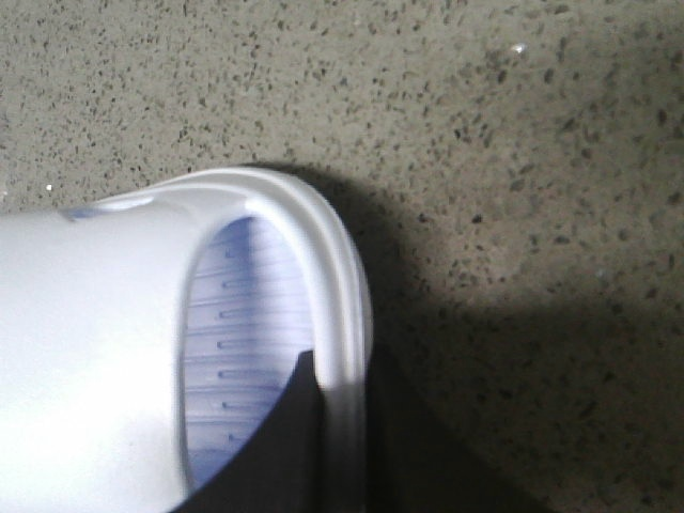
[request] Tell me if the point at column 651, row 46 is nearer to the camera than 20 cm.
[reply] Yes.
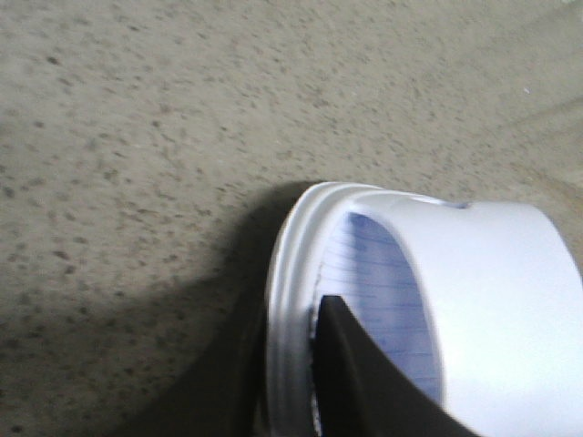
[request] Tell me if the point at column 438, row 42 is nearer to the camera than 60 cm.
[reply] Yes.
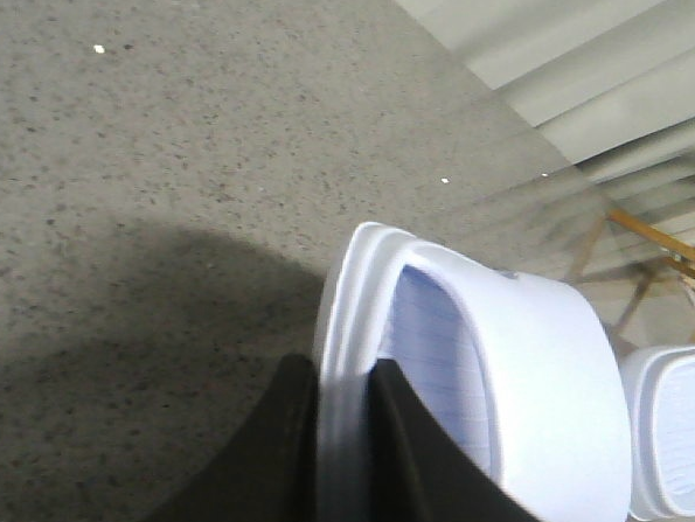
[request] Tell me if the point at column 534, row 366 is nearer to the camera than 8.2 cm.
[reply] No.
